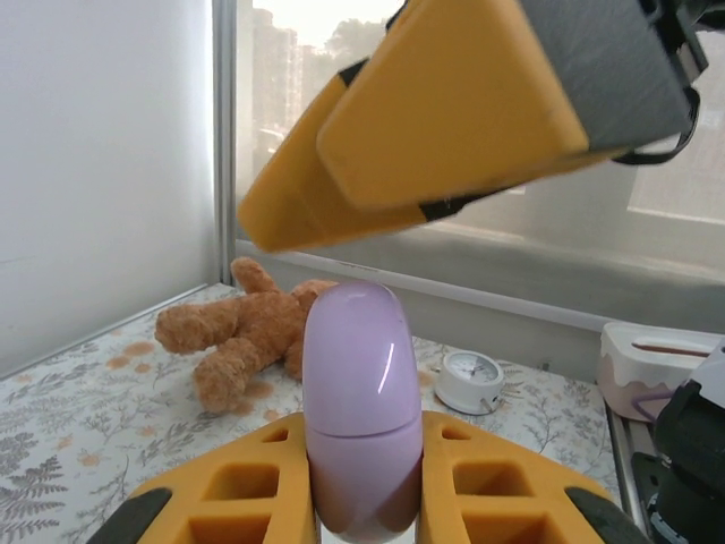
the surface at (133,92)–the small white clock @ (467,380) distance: 25.9 inches
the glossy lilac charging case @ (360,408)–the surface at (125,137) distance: 30.2 inches
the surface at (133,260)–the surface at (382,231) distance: 28.9 inches
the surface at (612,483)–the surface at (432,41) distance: 21.7 inches
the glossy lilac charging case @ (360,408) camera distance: 2.7 inches
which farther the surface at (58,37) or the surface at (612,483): the surface at (58,37)
